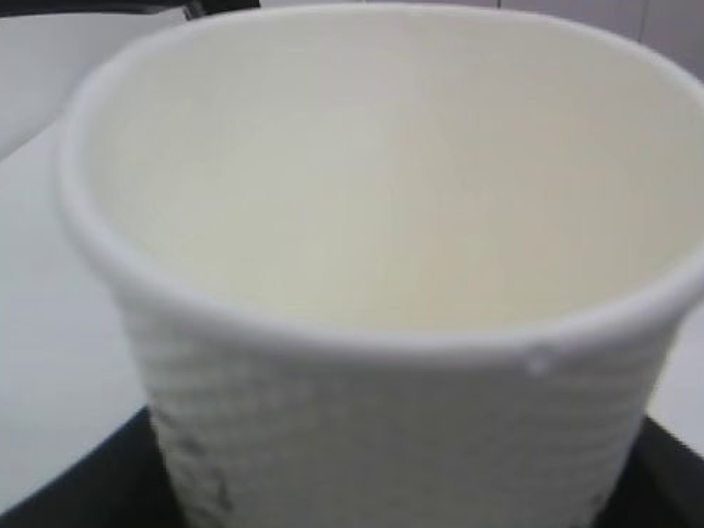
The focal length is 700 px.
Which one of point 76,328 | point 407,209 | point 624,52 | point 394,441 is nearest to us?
point 394,441

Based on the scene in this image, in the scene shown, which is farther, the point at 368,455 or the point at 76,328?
the point at 76,328

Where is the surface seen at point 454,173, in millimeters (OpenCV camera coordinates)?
(17, -15, 113)

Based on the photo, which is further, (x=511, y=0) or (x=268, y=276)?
(x=511, y=0)

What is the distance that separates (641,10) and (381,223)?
4.805ft

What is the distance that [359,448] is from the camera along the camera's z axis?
0.063 metres

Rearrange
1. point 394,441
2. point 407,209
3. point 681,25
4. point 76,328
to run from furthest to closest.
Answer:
1. point 681,25
2. point 76,328
3. point 407,209
4. point 394,441

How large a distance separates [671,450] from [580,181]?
0.125 ft

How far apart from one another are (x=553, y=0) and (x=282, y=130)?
146.4cm

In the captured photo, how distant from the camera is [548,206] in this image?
0.105 metres

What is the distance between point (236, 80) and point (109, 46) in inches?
28.88

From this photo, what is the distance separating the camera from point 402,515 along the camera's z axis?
0.069m

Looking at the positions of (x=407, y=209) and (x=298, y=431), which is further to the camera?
(x=407, y=209)

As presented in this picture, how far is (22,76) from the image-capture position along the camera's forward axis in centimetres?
63.9

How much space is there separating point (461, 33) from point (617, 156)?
0.030 metres

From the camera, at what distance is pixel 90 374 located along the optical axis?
37.7cm

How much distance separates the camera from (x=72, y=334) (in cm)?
40.6

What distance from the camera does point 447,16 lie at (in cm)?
10.3

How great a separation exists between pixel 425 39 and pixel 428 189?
24 mm

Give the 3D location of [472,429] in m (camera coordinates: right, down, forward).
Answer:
(0.010, 0.014, 0.061)

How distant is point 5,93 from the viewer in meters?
0.621

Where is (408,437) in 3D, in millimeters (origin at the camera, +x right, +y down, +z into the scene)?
(5, 15, 62)

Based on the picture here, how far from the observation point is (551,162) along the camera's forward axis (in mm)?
102
